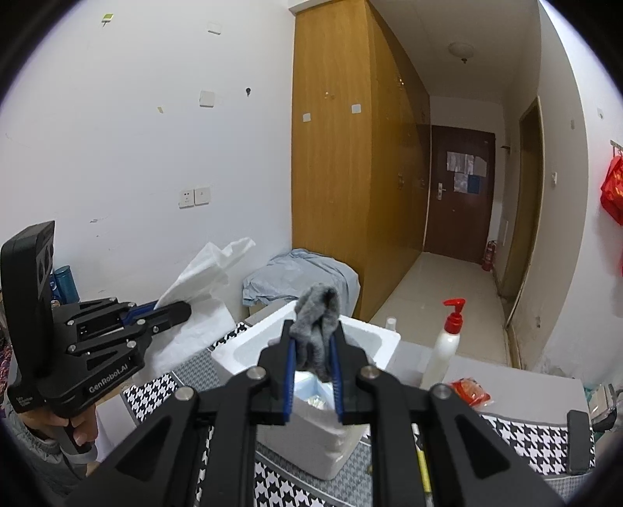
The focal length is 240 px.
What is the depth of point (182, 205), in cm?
100.6
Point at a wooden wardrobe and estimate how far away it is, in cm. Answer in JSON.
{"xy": [343, 155], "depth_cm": 133.1}
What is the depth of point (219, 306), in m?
0.191
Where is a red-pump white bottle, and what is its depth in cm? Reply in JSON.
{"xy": [444, 346], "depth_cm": 30.3}
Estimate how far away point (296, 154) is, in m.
1.512
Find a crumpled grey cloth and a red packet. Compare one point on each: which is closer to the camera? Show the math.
Crumpled grey cloth: at (317, 323), depth: about 10.5 cm
Red packet: at (469, 392), depth: about 31.7 cm
Comparison: 10.5 < 31.7
Closer to the camera: crumpled grey cloth
